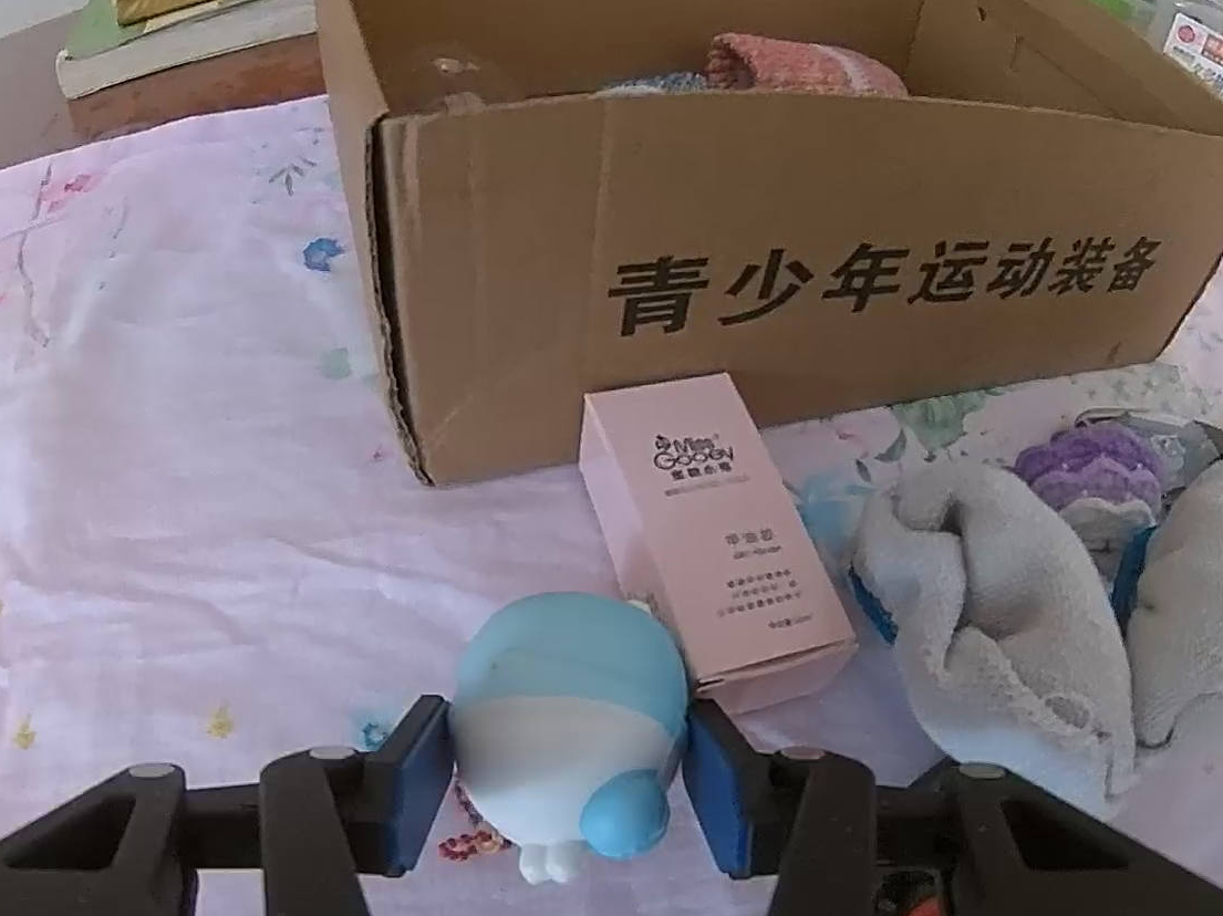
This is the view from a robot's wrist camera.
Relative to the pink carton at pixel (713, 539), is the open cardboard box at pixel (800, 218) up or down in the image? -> up
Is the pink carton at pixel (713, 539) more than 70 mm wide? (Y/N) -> N
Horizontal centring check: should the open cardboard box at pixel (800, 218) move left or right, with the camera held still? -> left
